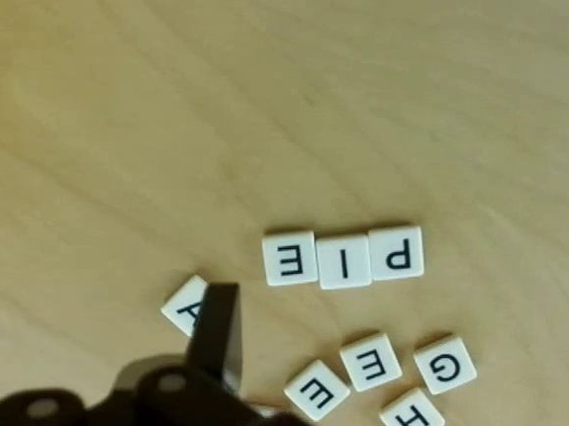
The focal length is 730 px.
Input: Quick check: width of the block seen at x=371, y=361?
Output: Approx. 19 millimeters.
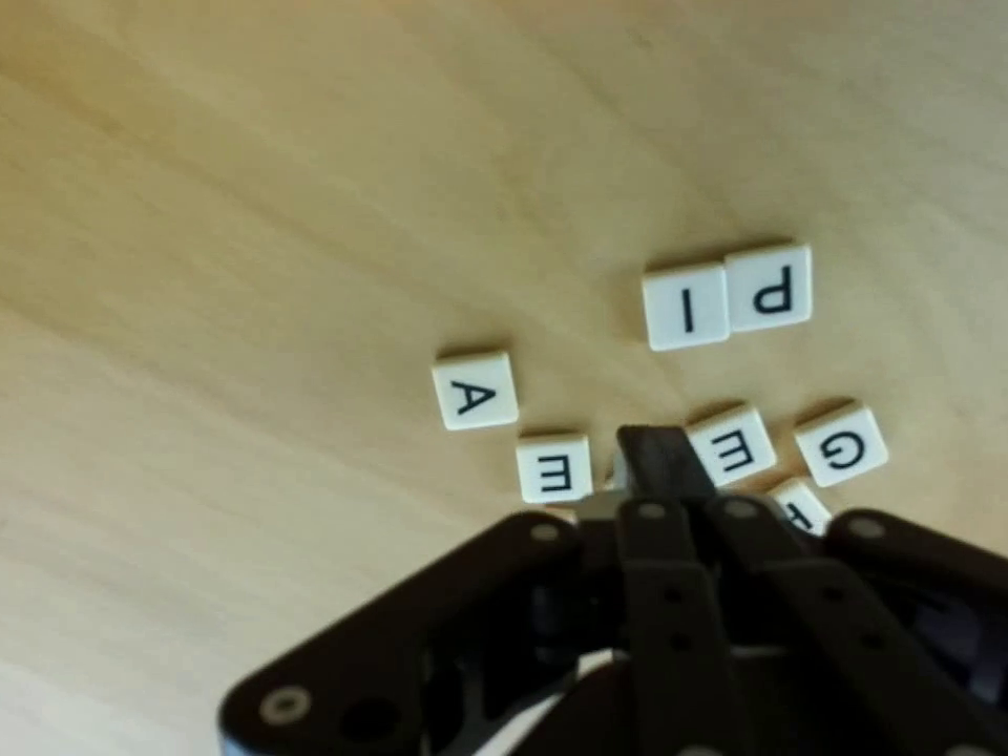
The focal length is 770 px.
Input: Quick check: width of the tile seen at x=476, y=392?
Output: Approx. 19 millimeters.
